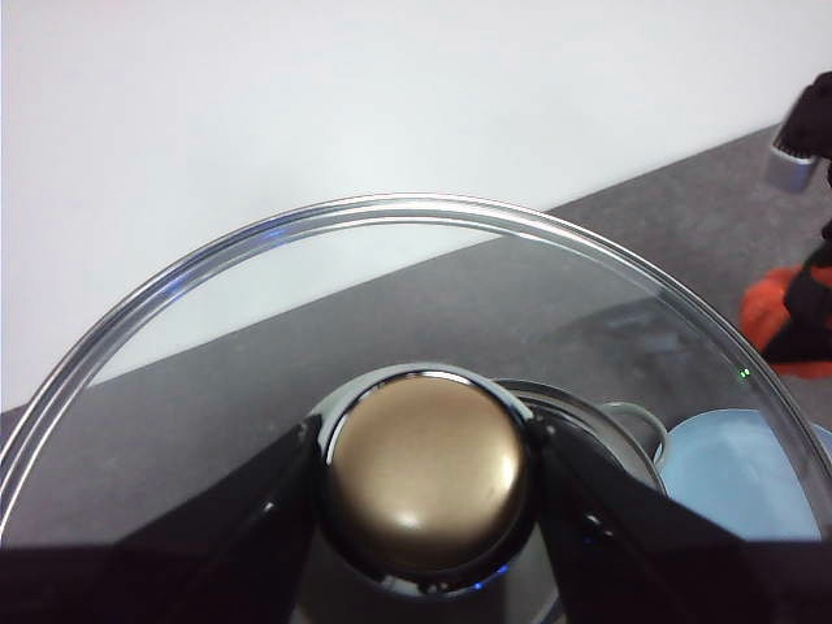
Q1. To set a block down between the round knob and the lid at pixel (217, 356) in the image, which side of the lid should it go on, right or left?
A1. right

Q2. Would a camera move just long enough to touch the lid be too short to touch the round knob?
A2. no

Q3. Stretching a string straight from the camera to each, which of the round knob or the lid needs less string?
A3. the round knob

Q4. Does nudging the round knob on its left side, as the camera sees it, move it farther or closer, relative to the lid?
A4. farther

